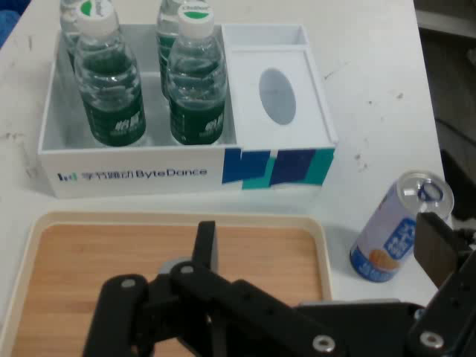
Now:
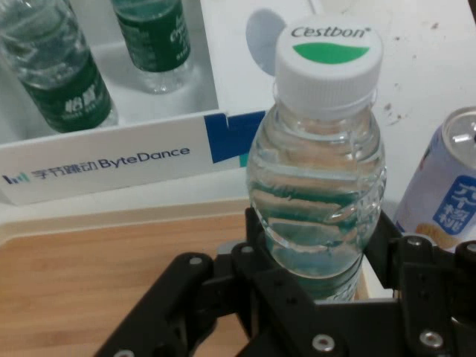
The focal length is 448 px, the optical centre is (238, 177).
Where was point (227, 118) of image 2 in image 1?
[242, 152]
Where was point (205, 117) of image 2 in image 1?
[226, 149]
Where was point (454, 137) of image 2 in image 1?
[404, 191]
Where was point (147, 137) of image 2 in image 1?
[178, 159]
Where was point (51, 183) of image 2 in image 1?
[93, 184]
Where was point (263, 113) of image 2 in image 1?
[269, 152]
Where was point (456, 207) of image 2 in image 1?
[400, 239]
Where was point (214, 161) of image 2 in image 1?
[223, 182]
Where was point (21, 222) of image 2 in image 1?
[65, 212]
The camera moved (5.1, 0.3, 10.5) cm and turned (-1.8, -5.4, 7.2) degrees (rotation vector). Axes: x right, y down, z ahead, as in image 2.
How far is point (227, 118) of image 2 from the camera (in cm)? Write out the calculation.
Match in image 1: (242, 152)
Lens distortion: small
With the camera's turn undone = (242, 152) rotated by (1.8, 5.4, -7.2) degrees = (280, 135)
Shift in x = 280 − 227 = 53 px
Pixels from centre = 280 − 238 = 42 px
Depth = (focal length × move right − pixels from centre × move ahead) ÷ shift = (448 × 5.1 − 42 × 10.5) ÷ 53 = (2284.8 − 441) ÷ 53 = 1843.8 ÷ 53 = 34.8 cm
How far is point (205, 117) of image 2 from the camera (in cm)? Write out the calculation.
Match in image 1: (226, 149)
Lens distortion: small
With the camera's turn undone = (226, 149) rotated by (1.8, 5.4, -7.2) degrees = (264, 134)
Shift in x = 264 − 205 = 59 px
Pixels from centre = 264 − 238 = 26 px
Depth = (focal length × move right − pixels from centre × move ahead) ÷ shift = (448 × 5.1 − 26 × 10.5) ÷ 59 = (2284.8 − 273) ÷ 59 = 2011.8 ÷ 59 = 34.1 cm
